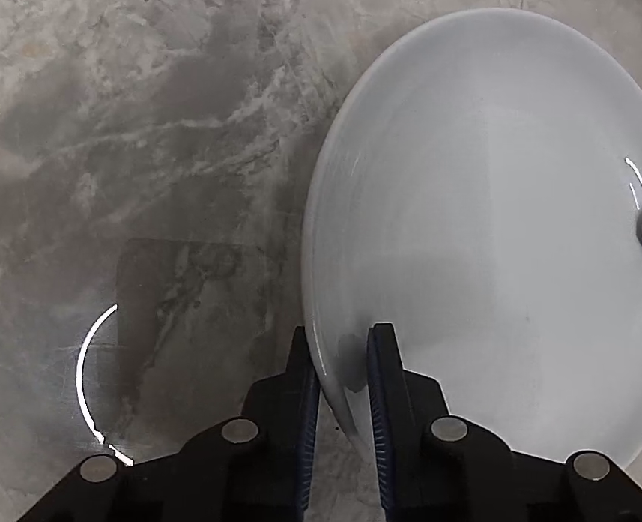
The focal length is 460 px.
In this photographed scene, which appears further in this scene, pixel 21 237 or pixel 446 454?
pixel 21 237

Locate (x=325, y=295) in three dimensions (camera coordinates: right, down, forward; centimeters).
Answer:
(0.1, 0.9, 12.1)

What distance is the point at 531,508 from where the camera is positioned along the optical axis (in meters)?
0.065

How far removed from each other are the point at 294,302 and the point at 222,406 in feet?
0.148

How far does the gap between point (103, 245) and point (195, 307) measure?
0.039 meters

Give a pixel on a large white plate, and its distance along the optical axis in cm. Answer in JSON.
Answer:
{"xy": [499, 230], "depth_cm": 15.9}

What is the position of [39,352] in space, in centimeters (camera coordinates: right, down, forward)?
(-9.9, 3.4, 13.9)

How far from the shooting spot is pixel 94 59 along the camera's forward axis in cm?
14.8

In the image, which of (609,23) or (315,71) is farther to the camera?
(609,23)

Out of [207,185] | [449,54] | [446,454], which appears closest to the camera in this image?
[446,454]

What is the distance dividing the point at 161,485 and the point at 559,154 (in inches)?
6.83

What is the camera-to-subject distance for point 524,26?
0.140m

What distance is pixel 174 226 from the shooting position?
15.4 centimetres

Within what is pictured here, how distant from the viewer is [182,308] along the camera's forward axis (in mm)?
154

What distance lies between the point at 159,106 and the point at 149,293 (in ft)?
0.219

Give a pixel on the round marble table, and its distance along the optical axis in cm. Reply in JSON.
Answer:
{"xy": [95, 41], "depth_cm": 14.8}

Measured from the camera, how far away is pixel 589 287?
0.539 ft

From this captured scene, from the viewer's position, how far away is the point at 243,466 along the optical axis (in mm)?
74

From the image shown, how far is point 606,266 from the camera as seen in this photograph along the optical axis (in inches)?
6.53
